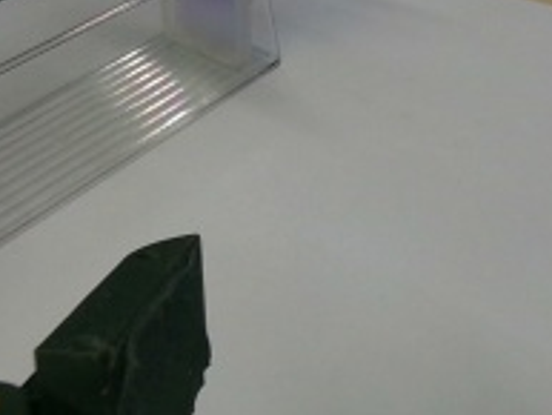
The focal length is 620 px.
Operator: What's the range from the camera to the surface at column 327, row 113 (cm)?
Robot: Approximately 33.1 cm.
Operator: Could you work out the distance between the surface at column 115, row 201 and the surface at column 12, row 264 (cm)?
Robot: Approximately 5.2 cm.
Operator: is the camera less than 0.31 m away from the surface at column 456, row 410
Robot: Yep.
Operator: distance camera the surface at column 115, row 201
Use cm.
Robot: Approximately 30.9 cm.
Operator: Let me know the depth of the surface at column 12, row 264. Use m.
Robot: Approximately 0.291 m.
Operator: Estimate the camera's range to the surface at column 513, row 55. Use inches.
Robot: Approximately 13.4 in.
